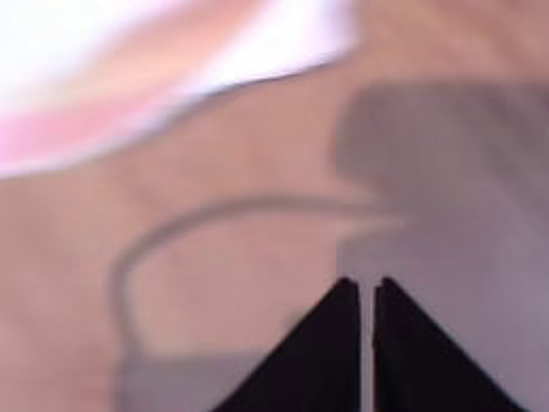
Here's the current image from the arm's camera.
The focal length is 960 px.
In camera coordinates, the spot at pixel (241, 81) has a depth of 24.3 cm.
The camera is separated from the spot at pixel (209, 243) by 24.9 cm.
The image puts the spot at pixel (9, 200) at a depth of 24.2 cm.
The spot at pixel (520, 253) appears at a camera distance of 25.9 cm.
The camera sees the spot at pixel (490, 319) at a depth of 26.2 cm.
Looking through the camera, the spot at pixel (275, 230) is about 25.1 cm away.
